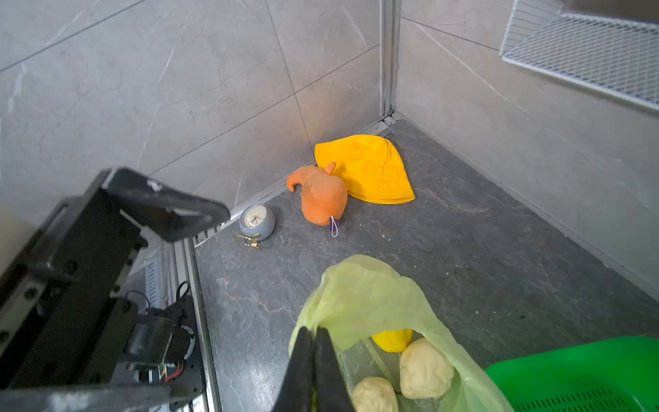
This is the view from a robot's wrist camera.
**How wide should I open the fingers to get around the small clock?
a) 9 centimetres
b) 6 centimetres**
a

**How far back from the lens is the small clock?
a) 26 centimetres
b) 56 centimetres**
b

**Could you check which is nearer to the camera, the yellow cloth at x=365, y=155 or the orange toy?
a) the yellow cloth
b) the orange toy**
b

